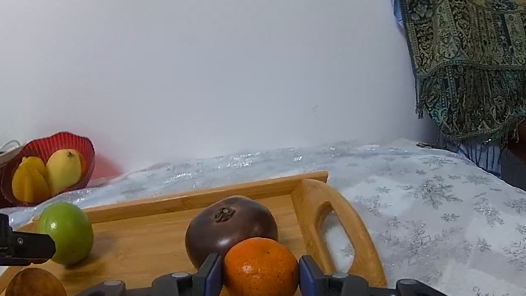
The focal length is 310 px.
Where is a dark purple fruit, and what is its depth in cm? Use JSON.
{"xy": [231, 230], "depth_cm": 20.0}
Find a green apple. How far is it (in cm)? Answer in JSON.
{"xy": [66, 233], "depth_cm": 23.7}
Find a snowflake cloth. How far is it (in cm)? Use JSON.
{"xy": [473, 237], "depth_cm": 22.0}
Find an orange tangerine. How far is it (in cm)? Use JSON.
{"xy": [260, 279], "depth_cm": 12.3}
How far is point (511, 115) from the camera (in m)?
0.473
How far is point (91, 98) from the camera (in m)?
0.622
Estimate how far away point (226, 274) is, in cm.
13.1
